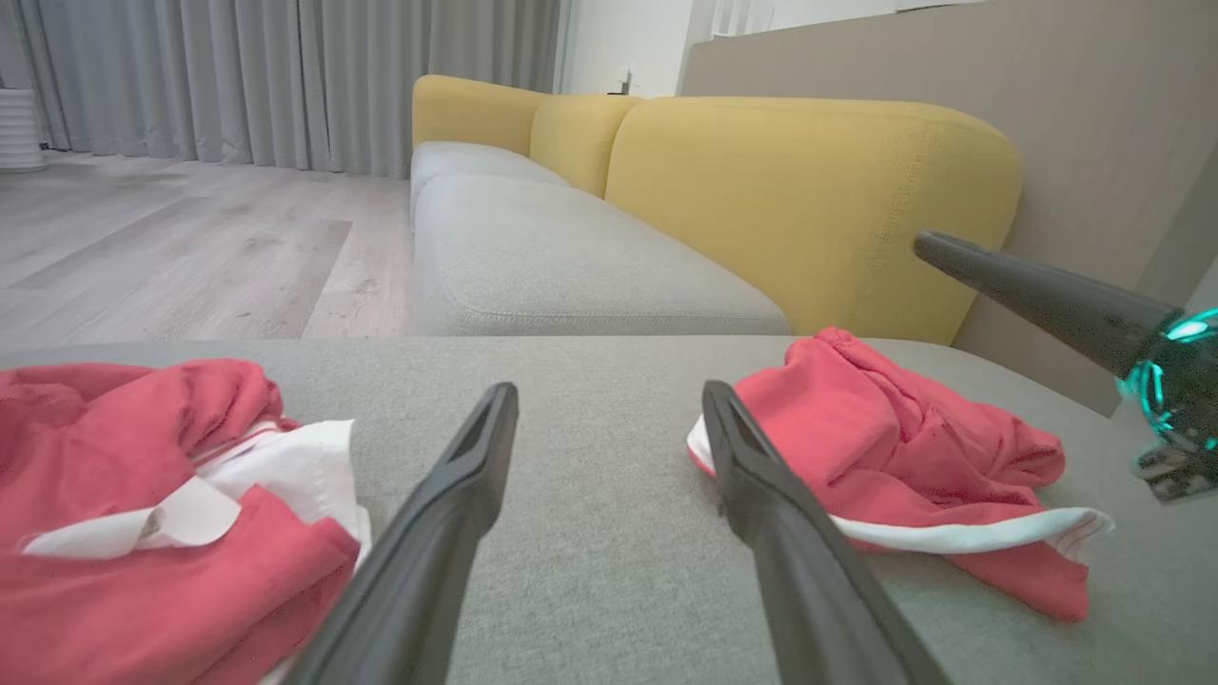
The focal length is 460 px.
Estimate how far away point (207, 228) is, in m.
1.655
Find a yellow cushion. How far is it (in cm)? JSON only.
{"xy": [577, 120], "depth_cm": 182.7}
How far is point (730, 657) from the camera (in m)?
0.180
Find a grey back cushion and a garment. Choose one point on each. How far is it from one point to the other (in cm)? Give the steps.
Grey back cushion: at (539, 263), depth ≈ 67.5 cm
Garment: at (919, 462), depth ≈ 25.8 cm
Gap across the image ≈ 34.5 cm
Depth gap = 67.5 − 25.8 = 41.7 cm
Distance = √(gap across the image² + depth gap²) = √(34.5² + 41.7²) = 54.1 cm
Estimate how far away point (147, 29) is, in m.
2.364
